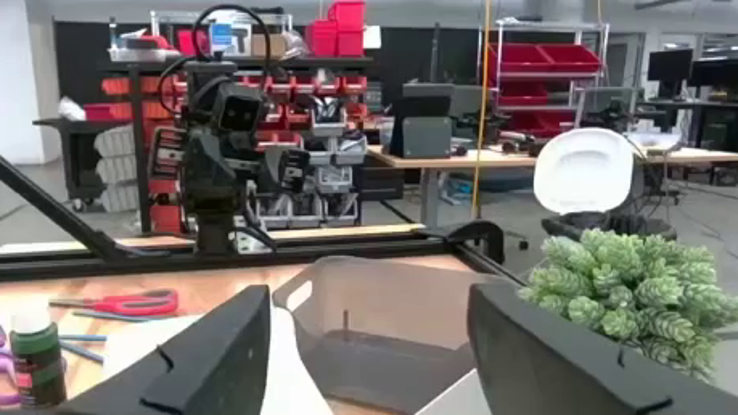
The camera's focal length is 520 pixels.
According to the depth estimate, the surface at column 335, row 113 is 2.25 m from the camera.
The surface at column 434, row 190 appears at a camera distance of 2.73 m.
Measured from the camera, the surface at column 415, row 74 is 4.93 m away.
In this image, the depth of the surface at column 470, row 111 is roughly 2.65 m.
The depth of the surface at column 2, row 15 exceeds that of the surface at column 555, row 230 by 2.06 m.
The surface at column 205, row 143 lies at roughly 0.54 m from the camera.
